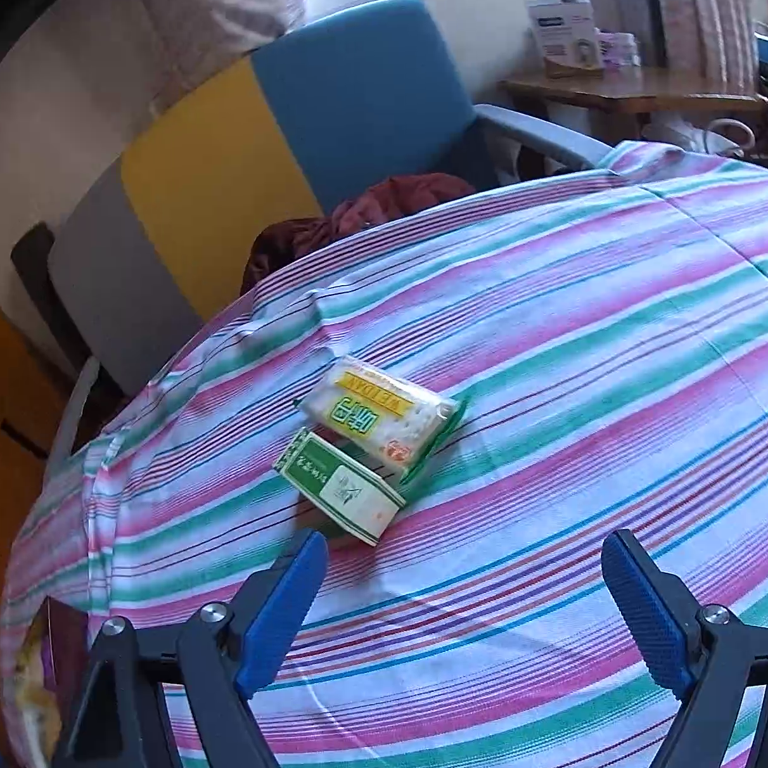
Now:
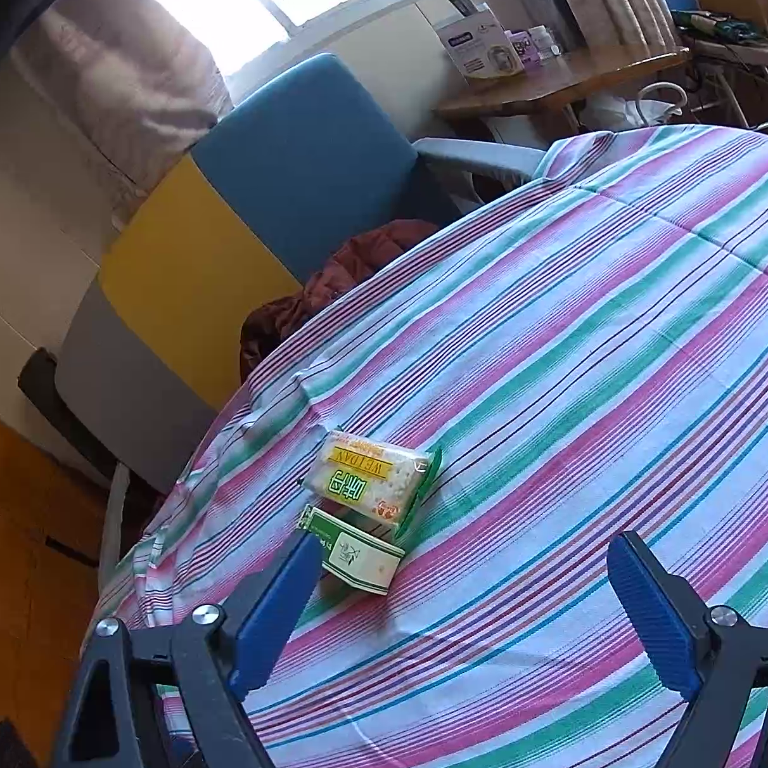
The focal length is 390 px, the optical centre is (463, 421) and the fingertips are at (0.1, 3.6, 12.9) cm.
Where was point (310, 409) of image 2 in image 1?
[321, 329]
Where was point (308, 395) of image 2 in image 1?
[322, 315]
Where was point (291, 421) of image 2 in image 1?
[295, 337]
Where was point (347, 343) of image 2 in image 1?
[375, 271]
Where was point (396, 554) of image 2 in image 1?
[398, 502]
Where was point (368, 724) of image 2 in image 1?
[326, 690]
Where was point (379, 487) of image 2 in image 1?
[392, 424]
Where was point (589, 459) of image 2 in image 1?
[627, 445]
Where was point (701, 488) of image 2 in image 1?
[730, 500]
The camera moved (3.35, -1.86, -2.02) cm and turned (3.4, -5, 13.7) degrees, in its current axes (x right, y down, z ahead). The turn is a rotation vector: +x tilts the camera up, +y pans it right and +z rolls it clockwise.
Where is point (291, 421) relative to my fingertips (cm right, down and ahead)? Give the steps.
Same point in image 1: (295, 337)
Lens distortion: large, but it mostly cancels out here
Corrected for the turn = (295, 337) rotated by (-3.4, 5, -13.7) degrees = (323, 399)
Shift in x = 323 − 291 = 32 px
Pixels from centre = 323 − 463 = -140 px
Depth = (focal length × move right − pixels from centre × move ahead) / shift = (390 × 3.35 − (-140) × (-2.02)) / 32 = (1306.5 − 282.8) / 32 = 1023.7 / 32 = 32.0 cm
Right of the camera ≈ -15.2 cm
Down from the camera ≈ -0.1 cm
Offset = (right, down, depth) − fingertips = (-15.2, -0.1, 32.0) − (0.1, 3.6, 12.9) = (-15.3, -3.7, 19.1) cm
Between the fingers? no
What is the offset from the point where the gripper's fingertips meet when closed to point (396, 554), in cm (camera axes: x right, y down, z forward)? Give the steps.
Same point in image 1: (398, 502)
Lens distortion: small
Corrected for the turn = (398, 502) rotated by (-3.4, 5, -13.7) degrees = (455, 535)
Shift in x = 455 − 396 = 59 px
Pixels from centre = 455 − 463 = -8 px
Depth = (focal length × move right − pixels from centre × move ahead) / shift = (390 × 3.35 − (-8) × (-2.02)) / 59 = (1306.5 − 16.16) / 59 = 1290.34 / 59 = 21.9 cm
Right of the camera ≈ -4.0 cm
Down from the camera ≈ 7.8 cm
Offset = (right, down, depth) − fingertips = (-4.0, 7.8, 21.9) − (0.1, 3.6, 12.9) = (-4.1, 4.2, 9.0) cm
Between the fingers? no
